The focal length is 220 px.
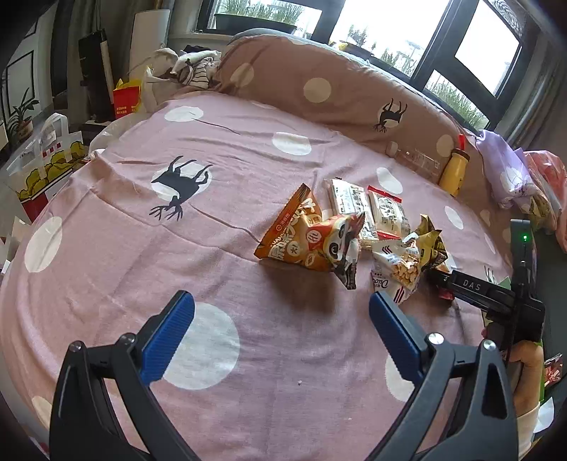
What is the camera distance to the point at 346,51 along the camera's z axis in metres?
0.828

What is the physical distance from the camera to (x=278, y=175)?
0.904 feet

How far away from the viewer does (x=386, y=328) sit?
3.48 inches

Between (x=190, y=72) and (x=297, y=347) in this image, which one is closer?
(x=297, y=347)

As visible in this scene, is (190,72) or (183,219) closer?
(183,219)

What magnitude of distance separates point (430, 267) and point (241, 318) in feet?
0.691

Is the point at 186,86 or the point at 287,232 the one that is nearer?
the point at 287,232

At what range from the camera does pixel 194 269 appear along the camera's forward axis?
168 mm

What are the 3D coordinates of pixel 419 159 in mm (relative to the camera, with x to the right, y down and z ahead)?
(354, -191, 466)

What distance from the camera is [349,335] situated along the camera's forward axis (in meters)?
0.170

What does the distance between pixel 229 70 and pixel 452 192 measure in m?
0.673

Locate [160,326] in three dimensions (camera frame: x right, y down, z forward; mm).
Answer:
(-53, 40, 75)

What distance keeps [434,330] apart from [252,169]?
0.303 m

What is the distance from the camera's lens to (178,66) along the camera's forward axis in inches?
13.57

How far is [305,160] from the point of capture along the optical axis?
31.4 cm

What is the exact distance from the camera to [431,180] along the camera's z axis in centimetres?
46.5

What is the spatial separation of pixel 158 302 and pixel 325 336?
0.137m

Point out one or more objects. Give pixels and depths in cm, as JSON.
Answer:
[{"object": "white nut packet", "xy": [396, 266], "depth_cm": 18.1}, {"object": "orange triangular packet", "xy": [301, 237], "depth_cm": 17.3}]
